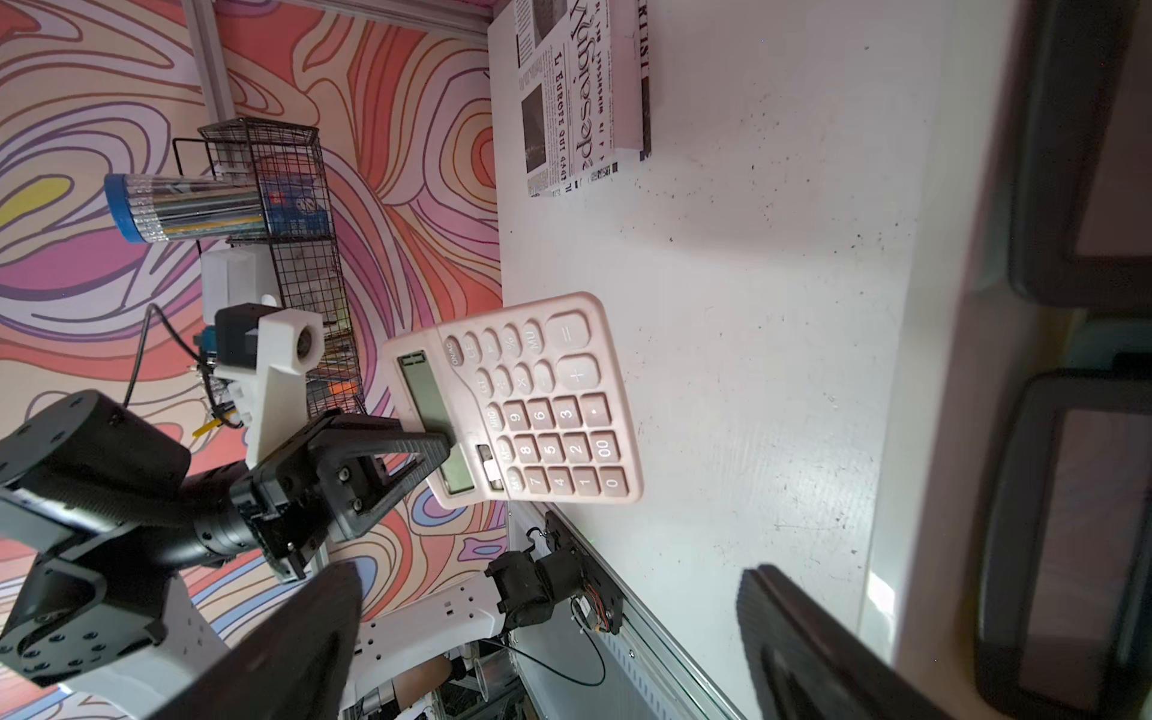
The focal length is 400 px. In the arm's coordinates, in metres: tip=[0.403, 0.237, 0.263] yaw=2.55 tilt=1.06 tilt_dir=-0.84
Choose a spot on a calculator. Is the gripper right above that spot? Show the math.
Calculator: at (506, 378)
Spot straight below the gripper: (962, 402)
Gap right in the image: about -0.155 m
Gap up in the image: about 0.001 m
Image right, in the arm's axes = (cos(yaw), sin(yaw)) = (cos(2.55), sin(2.55)) = (-0.830, 0.558)
Image up, in the arm's axes = (-sin(yaw), cos(yaw)) = (-0.558, -0.830)
Move = gap right * image right + gap up * image up = -0.155 * (-0.830, 0.558) + 0.001 * (-0.558, -0.830) = (0.128, -0.087) m
Goal = tip + move = (0.403, 0.237) + (0.128, -0.087) = (0.531, 0.150) m
Distance to move = sqrt(0.128^2 + (-0.087)^2) = 0.155 m
Lined up (within 0.02 m)? 0.155 >= 0.02, so no
